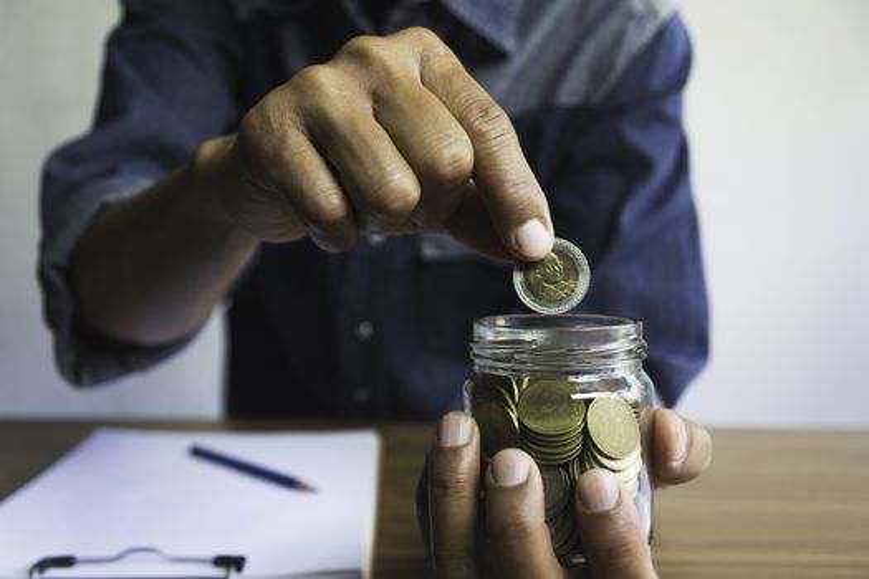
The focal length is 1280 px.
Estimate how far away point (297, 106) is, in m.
0.454
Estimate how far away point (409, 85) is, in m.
0.453
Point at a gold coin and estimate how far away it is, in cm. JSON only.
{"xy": [553, 280], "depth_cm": 45.6}
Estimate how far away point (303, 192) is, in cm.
45.2
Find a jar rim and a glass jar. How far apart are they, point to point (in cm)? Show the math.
Jar rim: at (556, 341), depth ~ 42.5 cm
Glass jar: at (565, 407), depth ~ 41.6 cm
Gap in the image plane ~ 2.1 cm
Depth gap = 42.5 - 41.6 = 0.9 cm
Straight-line distance = sqrt(gap in the image plane**2 + depth gap**2) = sqrt(2.1**2 + 0.9**2) = 2.3 cm
